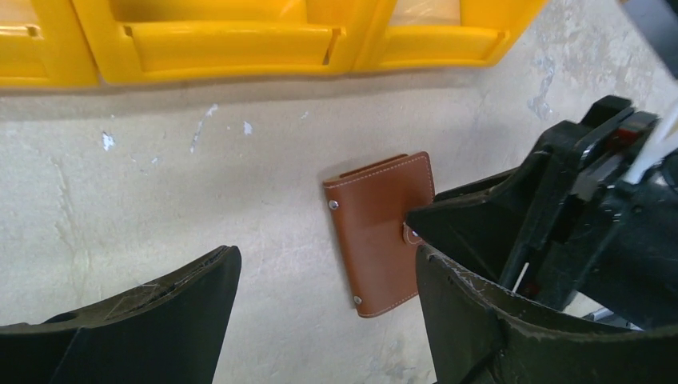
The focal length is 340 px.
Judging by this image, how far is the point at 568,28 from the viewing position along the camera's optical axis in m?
0.322

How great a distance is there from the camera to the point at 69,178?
16.8 cm

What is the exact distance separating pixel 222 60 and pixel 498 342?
0.157 metres

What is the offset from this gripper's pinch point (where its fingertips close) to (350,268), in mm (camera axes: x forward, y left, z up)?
(93, -12, -26)

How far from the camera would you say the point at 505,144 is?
30.6cm

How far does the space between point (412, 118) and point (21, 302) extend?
253 mm

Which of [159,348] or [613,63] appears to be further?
[613,63]

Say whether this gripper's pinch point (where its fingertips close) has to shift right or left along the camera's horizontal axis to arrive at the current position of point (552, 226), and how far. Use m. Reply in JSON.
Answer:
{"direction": "right", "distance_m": 0.094}

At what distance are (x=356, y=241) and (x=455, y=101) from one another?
0.137 metres

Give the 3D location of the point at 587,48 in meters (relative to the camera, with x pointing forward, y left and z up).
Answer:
(0.340, -0.243, 0.147)

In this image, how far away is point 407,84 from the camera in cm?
25.0

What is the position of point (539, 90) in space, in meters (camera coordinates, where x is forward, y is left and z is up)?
(0.316, -0.181, 0.098)

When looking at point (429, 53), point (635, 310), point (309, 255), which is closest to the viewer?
point (635, 310)

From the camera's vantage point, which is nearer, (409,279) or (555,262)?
(555,262)

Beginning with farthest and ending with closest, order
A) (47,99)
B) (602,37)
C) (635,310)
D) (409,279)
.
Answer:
1. (602,37)
2. (409,279)
3. (47,99)
4. (635,310)

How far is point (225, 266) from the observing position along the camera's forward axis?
12.9 cm

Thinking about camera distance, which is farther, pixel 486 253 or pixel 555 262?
pixel 486 253

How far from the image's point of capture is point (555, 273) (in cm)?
14.4

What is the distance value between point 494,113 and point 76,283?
315mm

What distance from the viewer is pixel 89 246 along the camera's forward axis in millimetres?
176

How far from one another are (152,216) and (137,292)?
0.112 m

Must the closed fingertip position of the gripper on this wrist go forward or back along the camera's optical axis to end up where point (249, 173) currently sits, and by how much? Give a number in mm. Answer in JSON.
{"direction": "forward", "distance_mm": 60}

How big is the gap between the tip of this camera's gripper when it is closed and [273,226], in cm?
8.1

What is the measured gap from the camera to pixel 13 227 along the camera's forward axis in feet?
0.530

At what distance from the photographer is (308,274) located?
237 mm

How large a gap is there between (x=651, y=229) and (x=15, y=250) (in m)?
0.276

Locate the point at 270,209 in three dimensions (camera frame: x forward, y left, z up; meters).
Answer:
(0.217, 0.046, -0.009)
